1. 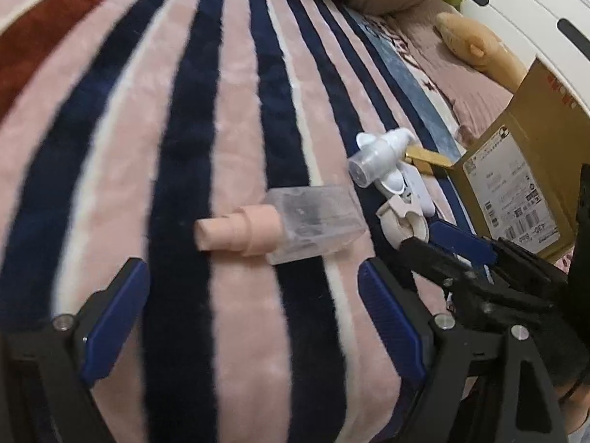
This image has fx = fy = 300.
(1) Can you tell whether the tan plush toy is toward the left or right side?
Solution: Right
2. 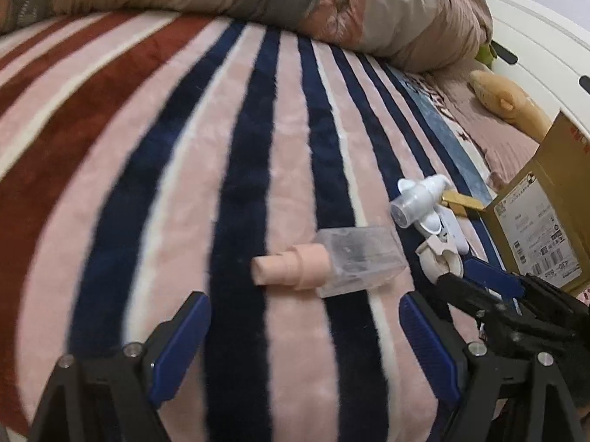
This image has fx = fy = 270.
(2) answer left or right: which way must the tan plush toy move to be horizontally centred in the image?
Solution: Left
